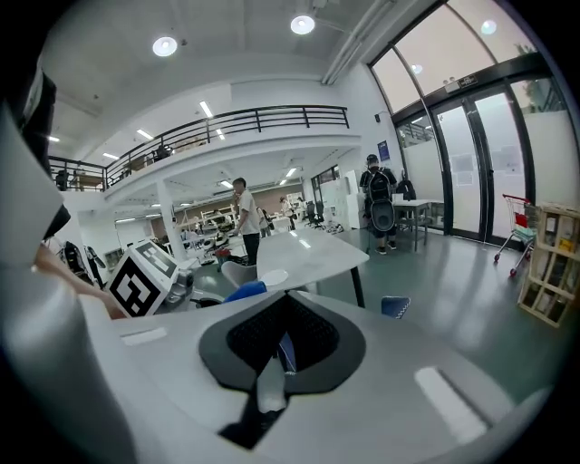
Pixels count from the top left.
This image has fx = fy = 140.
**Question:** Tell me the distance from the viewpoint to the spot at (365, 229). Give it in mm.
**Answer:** 3552 millimetres.

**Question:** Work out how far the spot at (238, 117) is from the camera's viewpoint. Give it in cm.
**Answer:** 296.4 centimetres.

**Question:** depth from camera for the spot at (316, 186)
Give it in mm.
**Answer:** 6045 millimetres.

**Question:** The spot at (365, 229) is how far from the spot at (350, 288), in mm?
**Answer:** 2543 millimetres.

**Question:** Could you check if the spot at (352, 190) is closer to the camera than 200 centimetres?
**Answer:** No.

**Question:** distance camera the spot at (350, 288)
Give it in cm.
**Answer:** 153.0 centimetres.

